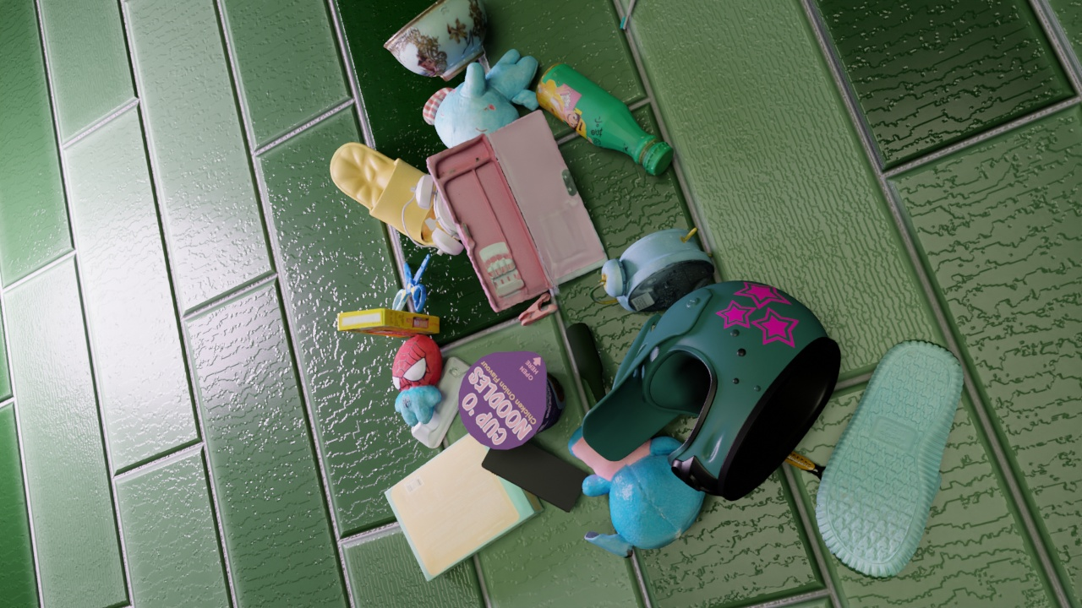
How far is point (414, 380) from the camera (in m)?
1.08
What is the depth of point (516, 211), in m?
1.04
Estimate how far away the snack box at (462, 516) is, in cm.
108.3
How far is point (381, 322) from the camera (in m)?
1.09
